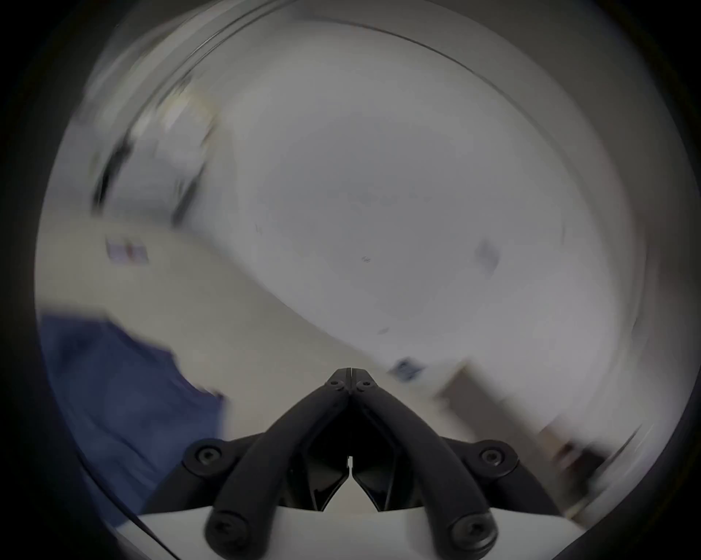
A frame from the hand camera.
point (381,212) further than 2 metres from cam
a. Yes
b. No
b
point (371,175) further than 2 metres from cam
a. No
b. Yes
a
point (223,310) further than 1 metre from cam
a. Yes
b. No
b
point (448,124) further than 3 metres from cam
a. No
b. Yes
a
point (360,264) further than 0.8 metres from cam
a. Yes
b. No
a
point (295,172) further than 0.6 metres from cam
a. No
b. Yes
b
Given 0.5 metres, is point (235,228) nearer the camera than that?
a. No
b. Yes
a
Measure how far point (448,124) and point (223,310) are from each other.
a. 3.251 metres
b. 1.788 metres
b
